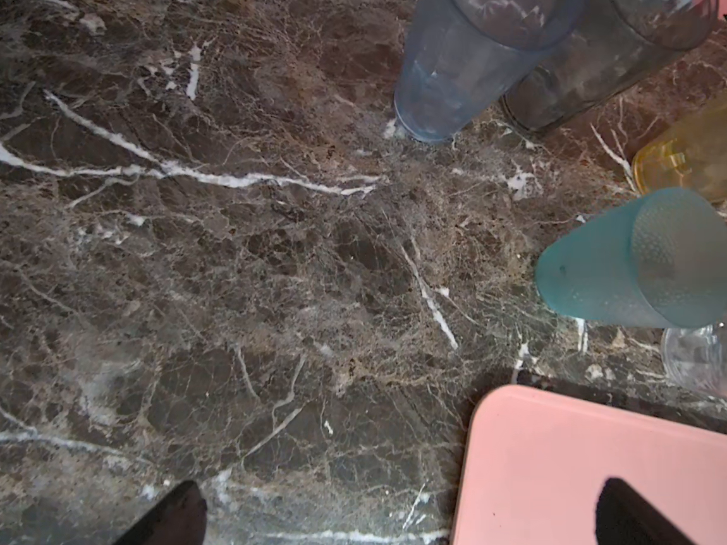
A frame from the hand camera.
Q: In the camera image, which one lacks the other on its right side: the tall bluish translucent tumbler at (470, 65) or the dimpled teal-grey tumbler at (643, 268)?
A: the dimpled teal-grey tumbler
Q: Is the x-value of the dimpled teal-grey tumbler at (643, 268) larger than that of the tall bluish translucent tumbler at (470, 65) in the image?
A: yes
